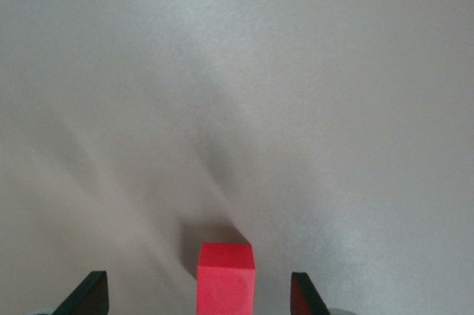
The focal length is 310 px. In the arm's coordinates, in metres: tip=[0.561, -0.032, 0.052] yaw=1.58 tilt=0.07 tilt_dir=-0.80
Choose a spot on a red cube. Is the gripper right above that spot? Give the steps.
Red cube: at (226, 280)
Where the gripper would land: (201, 285)
Gap right in the image ≈ 0.013 m
Gap up in the image ≈ 0.003 m
Image right, in the arm's axes = (cos(yaw), sin(yaw)) = (cos(1.58), sin(1.58)) = (-0.009, 1.000)
Image up, in the arm's axes = (-sin(yaw), cos(yaw)) = (-1.000, -0.009)
Move = gap right × image right + gap up × image up = 0.013 × (-0.009, 1.000) + 0.003 × (-1.000, -0.009) = (-0.003, 0.013) m
New position = tip + move = (0.561, -0.032) + (-0.003, 0.013) = (0.558, -0.019) m
Distance to move = √((-0.003)² + 0.013²) = 0.013 m
Lined up (within 0.02 m)? 0.013 < 0.02, so yes
